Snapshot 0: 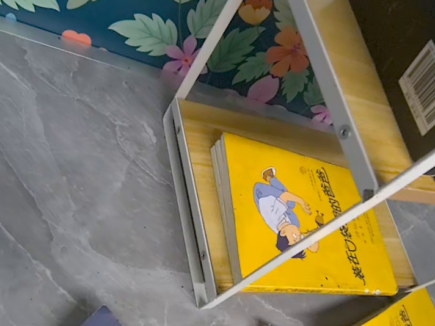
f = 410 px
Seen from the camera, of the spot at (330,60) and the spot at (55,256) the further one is the spot at (55,256).
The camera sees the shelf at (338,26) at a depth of 11 in.
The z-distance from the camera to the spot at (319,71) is 10 in.
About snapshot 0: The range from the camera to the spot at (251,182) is 16 in.
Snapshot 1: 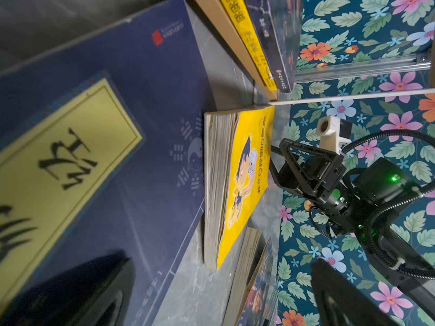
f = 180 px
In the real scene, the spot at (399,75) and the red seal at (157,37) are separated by 32 in, point to point.
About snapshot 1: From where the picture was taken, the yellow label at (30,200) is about 2 in away.
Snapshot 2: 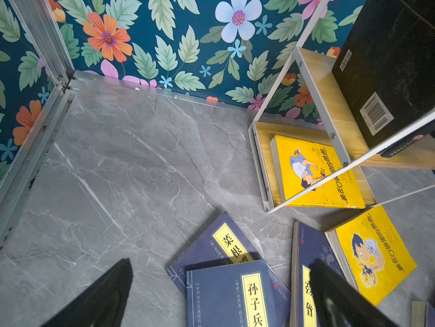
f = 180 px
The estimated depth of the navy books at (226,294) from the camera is 11 in.
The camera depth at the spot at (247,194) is 15 in.
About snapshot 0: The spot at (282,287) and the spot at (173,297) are 4 in apart.
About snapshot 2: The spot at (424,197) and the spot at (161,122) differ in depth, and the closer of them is the spot at (161,122).
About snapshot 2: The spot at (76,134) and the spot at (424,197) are 37 in apart.
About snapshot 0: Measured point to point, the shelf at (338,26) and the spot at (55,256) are 10 in apart.
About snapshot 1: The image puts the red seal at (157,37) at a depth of 4 in.
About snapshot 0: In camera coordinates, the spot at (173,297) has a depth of 14 in.
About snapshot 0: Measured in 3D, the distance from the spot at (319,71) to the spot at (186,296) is 8 in.
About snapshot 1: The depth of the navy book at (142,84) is 4 in.
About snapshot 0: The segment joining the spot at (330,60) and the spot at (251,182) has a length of 6 in.
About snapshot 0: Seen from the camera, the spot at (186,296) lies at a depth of 14 in.
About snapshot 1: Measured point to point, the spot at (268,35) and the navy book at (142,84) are 4 in apart.
